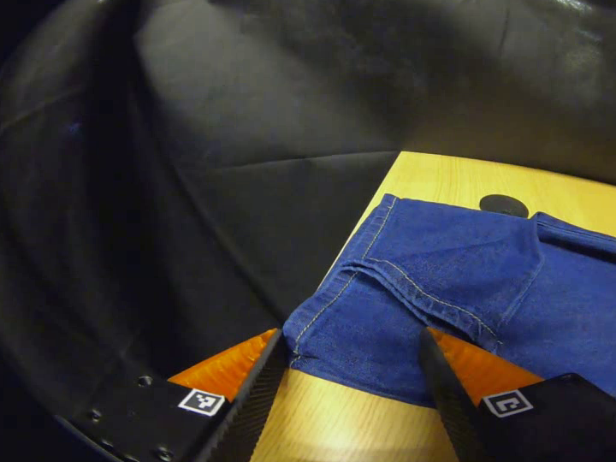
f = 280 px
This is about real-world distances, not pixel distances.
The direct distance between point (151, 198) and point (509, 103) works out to 58.9 centimetres.
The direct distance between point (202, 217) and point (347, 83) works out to 37.5 centimetres.
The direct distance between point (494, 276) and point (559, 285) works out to 6.3 centimetres.
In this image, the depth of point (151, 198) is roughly 44.2 centimetres.
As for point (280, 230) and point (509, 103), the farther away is point (280, 230).
